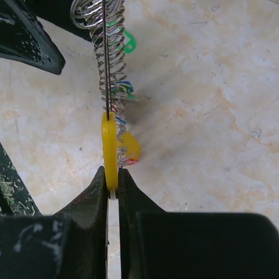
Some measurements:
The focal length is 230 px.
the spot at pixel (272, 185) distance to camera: 10 in.
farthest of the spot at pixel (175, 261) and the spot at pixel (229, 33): The spot at pixel (229, 33).
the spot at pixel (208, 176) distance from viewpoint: 10 in.
